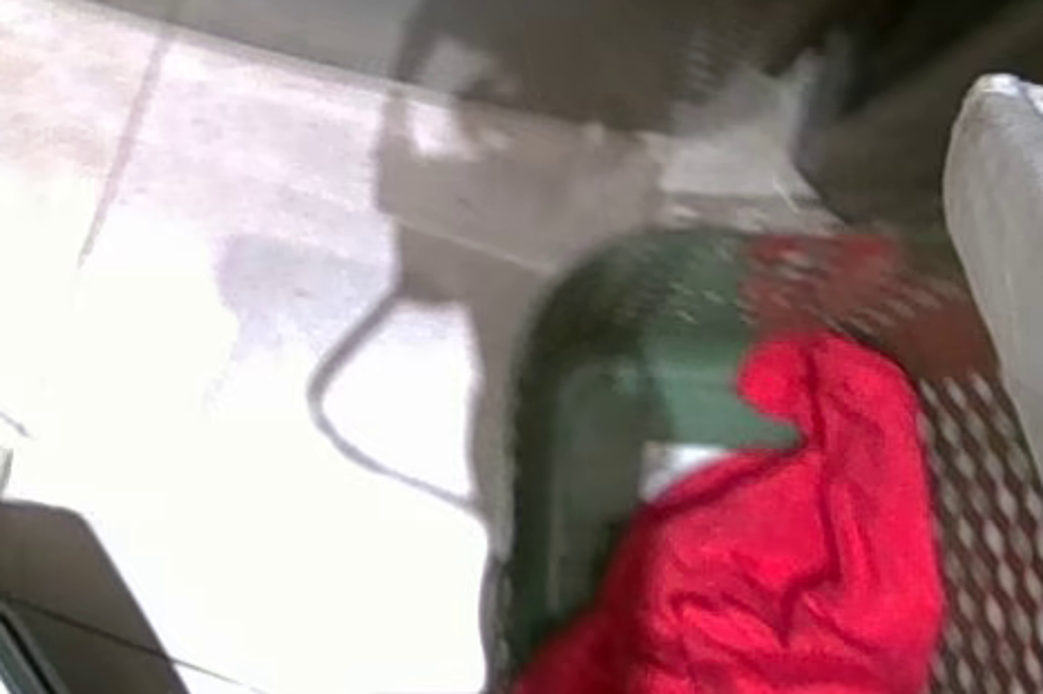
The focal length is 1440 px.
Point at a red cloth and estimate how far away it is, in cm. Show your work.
Pixel: (729, 679)
Endpoints: (602, 580), (930, 658)
Apparent size = √((930 - 602)² + (658 - 580)²) = 337 px
Real size ≈ 17.7 cm
Depth = focal length · real size / apparent size = 1440 · 17.7 / 337 = 75.6 cm
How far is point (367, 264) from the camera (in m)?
0.915
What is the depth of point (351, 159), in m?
0.925
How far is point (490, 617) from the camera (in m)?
0.877
